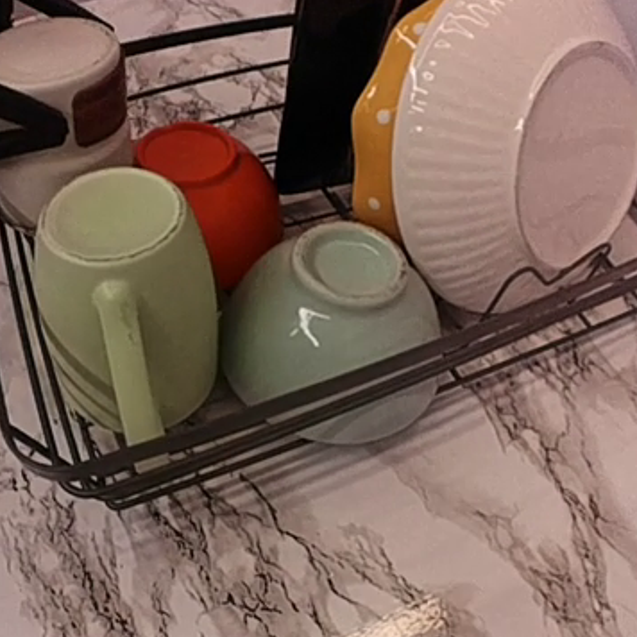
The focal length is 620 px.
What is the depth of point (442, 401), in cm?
32.5
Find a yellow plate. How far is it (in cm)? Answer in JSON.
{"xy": [374, 115], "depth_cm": 26.2}
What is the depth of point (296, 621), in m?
0.266
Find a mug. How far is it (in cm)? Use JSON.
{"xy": [124, 272], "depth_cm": 21.4}
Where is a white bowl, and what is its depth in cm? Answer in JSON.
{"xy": [521, 127], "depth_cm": 23.4}
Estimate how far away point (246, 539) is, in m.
0.287
